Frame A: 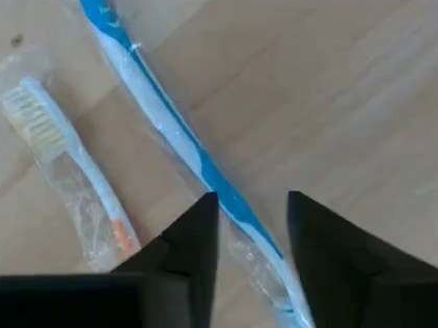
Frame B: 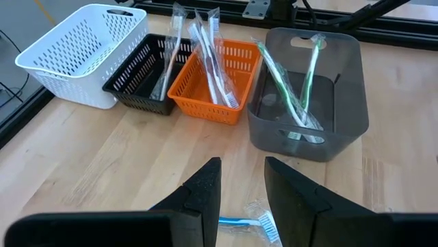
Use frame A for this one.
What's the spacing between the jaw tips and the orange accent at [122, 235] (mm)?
Approximately 72 mm.

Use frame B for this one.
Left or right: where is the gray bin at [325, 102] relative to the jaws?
Right.

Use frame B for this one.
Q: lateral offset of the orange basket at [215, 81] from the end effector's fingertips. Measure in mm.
19 mm left.

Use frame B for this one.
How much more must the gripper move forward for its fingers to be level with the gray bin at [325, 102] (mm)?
Approximately 259 mm.

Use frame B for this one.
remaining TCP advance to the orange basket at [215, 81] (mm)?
Approximately 259 mm.

